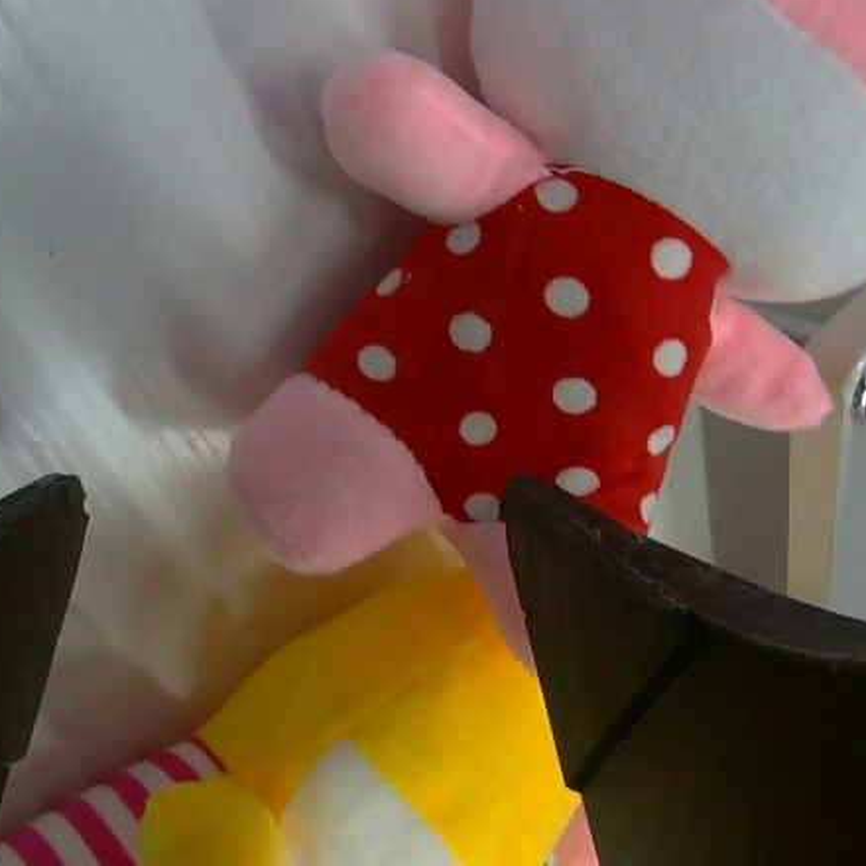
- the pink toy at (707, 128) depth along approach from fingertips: 1.6 in
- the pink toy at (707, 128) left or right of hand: Right
